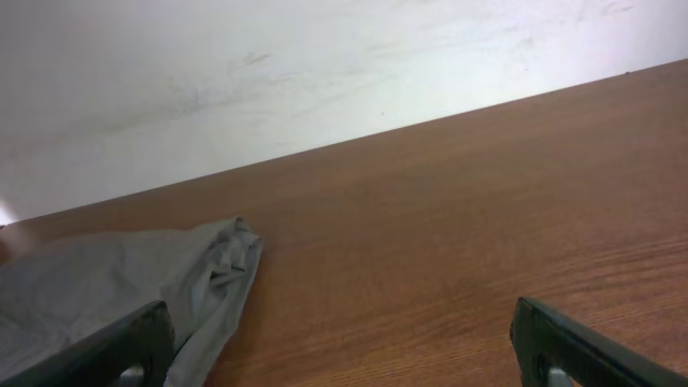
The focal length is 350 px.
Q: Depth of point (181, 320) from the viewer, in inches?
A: Estimated at 10.8 in.
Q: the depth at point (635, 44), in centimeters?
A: About 60.8 cm.
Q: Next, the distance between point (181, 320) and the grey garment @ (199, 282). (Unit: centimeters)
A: I'd say 3.8 cm.
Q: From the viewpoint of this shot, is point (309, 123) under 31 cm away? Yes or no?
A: no
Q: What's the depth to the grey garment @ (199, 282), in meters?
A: 0.304 m or so.
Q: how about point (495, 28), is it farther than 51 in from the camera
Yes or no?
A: no
